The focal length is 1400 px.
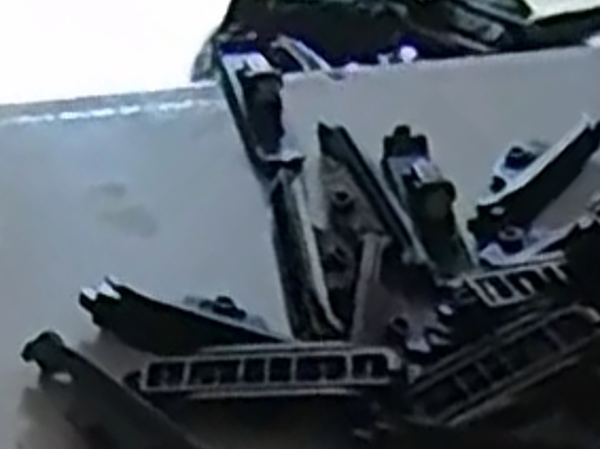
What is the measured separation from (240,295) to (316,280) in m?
0.028

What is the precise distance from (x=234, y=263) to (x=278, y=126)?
0.219 ft

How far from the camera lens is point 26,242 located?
18.52 inches

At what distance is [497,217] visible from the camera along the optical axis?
495 millimetres

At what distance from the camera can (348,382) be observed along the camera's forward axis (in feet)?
1.354

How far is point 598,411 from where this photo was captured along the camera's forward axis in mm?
427

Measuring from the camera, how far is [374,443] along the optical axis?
1.318ft

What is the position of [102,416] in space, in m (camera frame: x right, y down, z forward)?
(-0.057, 0.056, 0.404)

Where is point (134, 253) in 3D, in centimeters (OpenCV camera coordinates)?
(-5.6, 1.0, 47.7)

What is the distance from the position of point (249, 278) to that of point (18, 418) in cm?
9.9

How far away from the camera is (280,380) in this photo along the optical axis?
0.415 m

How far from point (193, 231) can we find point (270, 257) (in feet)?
0.092

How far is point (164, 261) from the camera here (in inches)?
18.73

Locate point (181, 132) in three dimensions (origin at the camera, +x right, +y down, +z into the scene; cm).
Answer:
(-4.4, -3.4, 51.8)

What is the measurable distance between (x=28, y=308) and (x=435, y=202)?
141 mm

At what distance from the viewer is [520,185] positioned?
504 mm

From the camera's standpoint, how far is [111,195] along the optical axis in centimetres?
49.1
